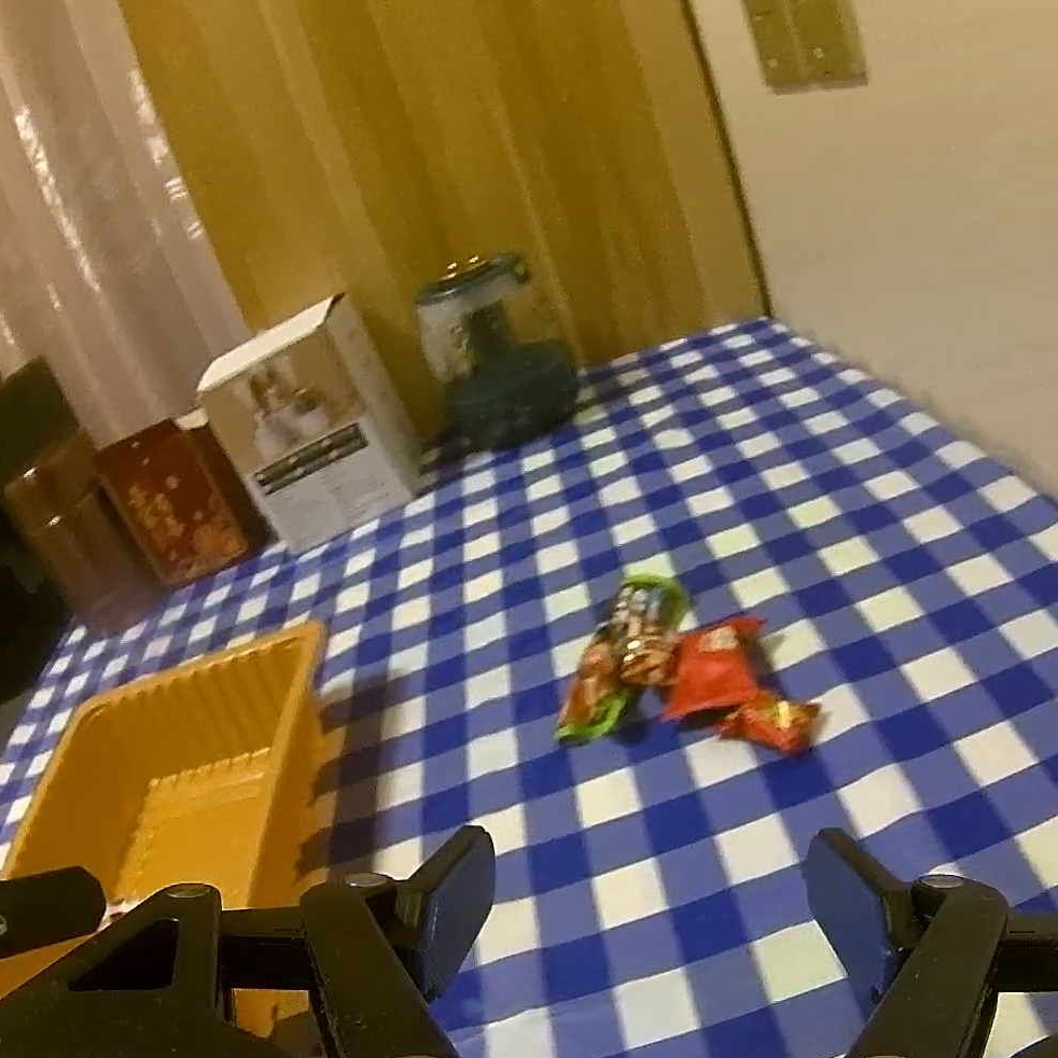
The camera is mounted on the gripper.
Toward which side of the frame must the small red-brown packet seen at (781,724) be moved to get to the white box seen at (303,408)? Say left or right. left
Keeping the camera still, which direction would the plain red snack packet seen at (715,656) have to move to be centred left-to-right in the image? Answer left or right. left
Given a 2 centimetres finger opening, is the plain red snack packet seen at (715,656) narrow enough? Reply YES or NO. NO
Horizontal direction for moving the plain red snack packet seen at (715,656) to the tray seen at (182,773)? (left/right) left
Relative to the plain red snack packet seen at (715,656), is the white box seen at (303,408) farther from or closer to the camera? farther
The white box seen at (303,408) stays put while the small red-brown packet seen at (781,724) is moved to it. Is that move closer to the camera or farther from the camera? farther
